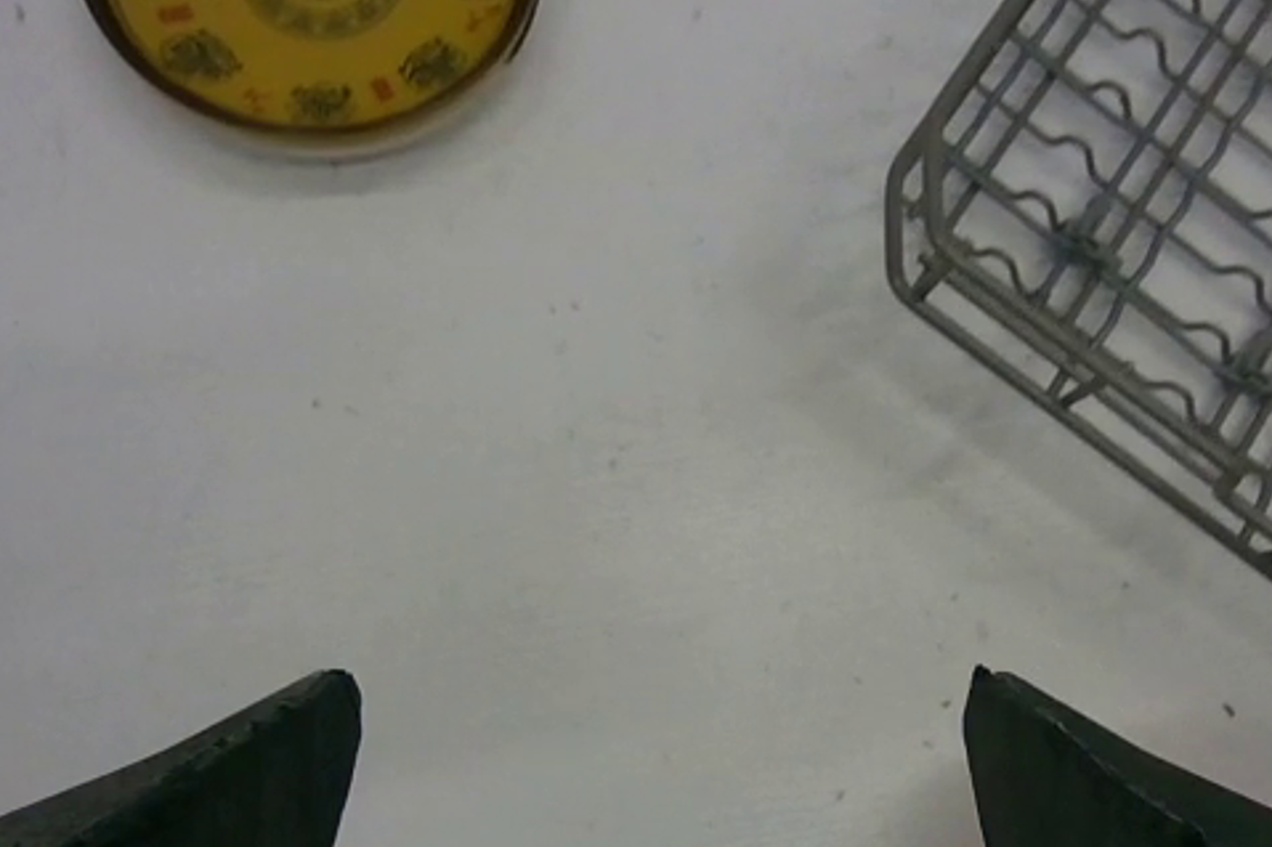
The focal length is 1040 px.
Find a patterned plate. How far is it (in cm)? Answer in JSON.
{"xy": [301, 33], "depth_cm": 34.8}
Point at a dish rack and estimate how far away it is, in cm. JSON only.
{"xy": [1214, 192], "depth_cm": 39.9}
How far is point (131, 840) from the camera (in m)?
0.09
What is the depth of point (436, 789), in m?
0.34
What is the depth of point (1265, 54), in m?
0.42
